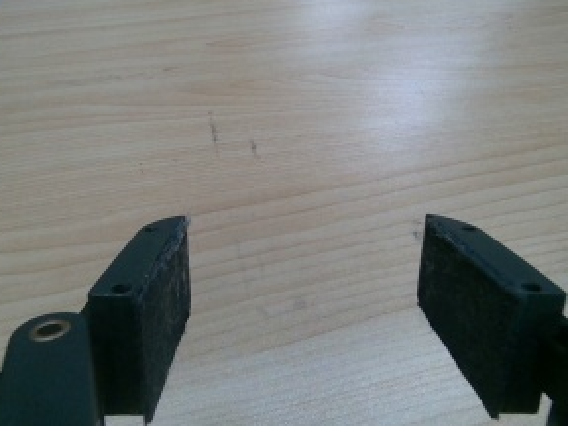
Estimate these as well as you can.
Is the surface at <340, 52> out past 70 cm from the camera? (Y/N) N
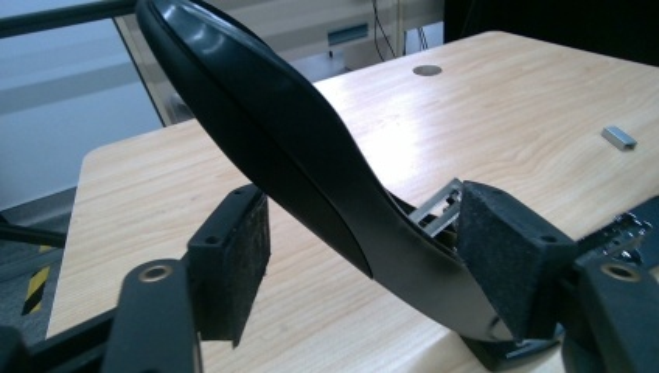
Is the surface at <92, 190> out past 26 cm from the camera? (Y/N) Y
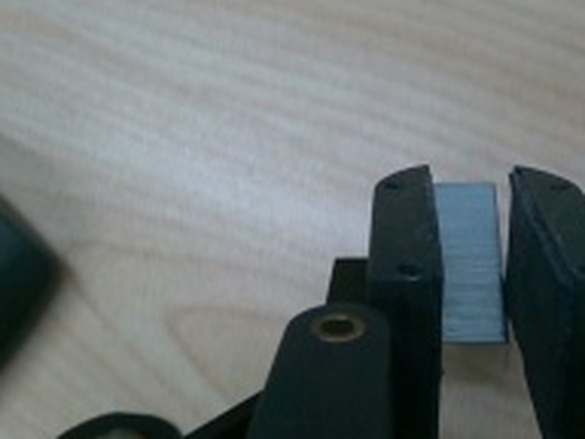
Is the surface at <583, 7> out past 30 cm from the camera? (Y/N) N
